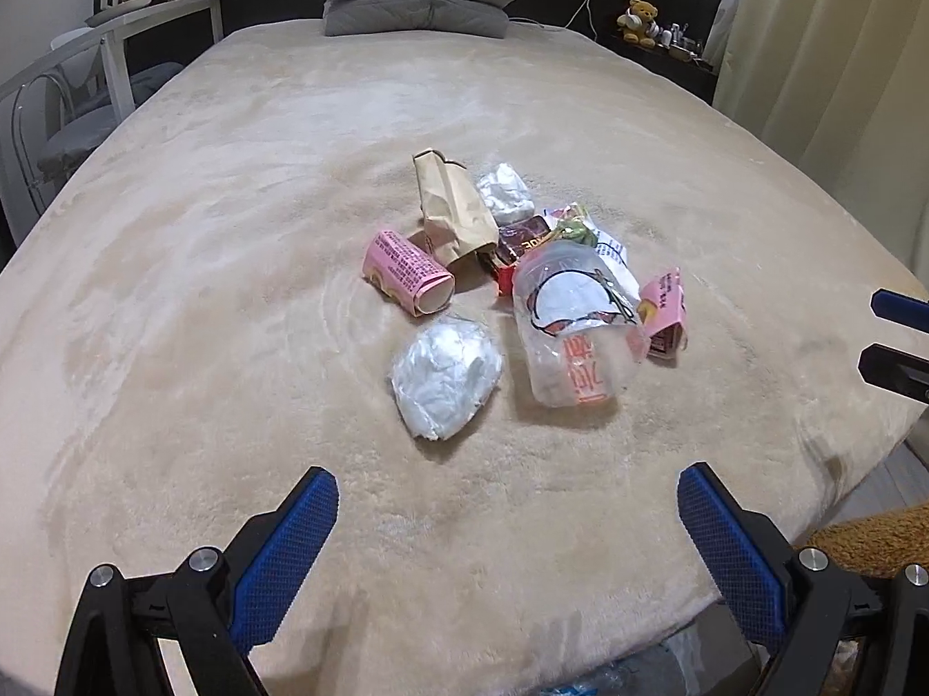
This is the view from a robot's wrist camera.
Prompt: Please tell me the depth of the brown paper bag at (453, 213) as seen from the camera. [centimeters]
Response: About 27.4 centimeters.

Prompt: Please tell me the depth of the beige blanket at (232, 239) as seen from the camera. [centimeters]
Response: About 26.7 centimeters.

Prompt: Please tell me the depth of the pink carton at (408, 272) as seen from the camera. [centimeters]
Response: About 24.9 centimeters.

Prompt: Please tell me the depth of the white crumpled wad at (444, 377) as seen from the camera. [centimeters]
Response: About 20.1 centimeters.

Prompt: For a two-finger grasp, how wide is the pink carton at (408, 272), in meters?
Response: 0.036 meters wide.

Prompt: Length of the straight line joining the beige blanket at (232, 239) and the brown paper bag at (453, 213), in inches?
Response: About 6.9 inches apart.

